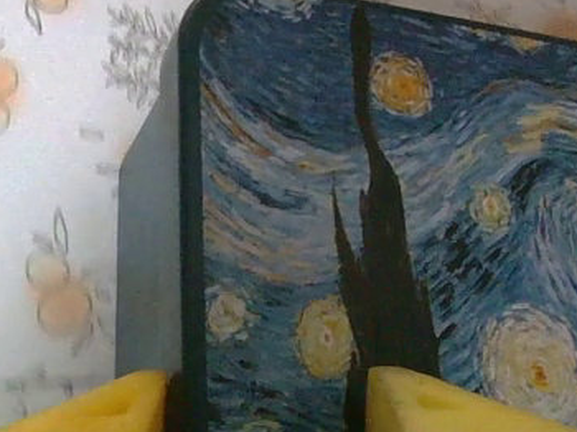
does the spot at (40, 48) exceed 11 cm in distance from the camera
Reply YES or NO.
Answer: YES
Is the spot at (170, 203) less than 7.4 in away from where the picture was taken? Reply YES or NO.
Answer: YES
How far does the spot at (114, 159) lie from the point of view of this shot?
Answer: I'd estimate 16.8 cm.
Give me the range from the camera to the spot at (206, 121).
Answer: Around 9.8 cm.
